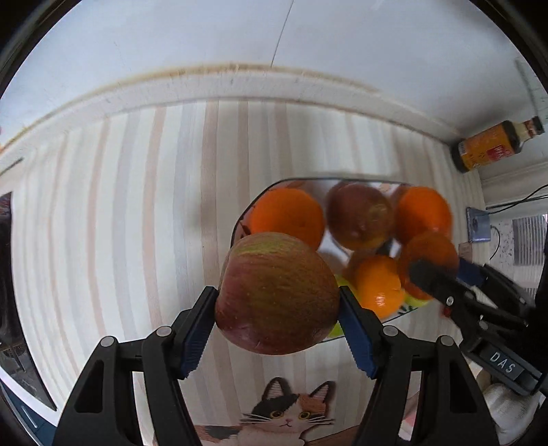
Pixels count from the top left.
[request] Determine whether the point at <121, 230> or the point at <286, 227> is closer to the camera.
[reply] the point at <286, 227>
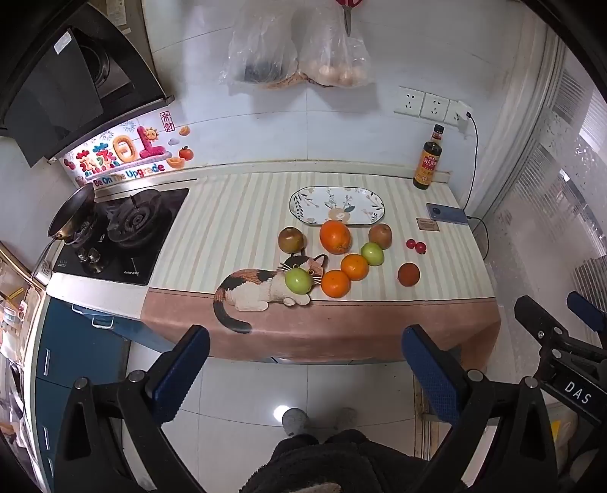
[request] Determine whether the point at <163, 327> or the point at <369, 374> is closer to the camera.
[reply] the point at <163, 327>
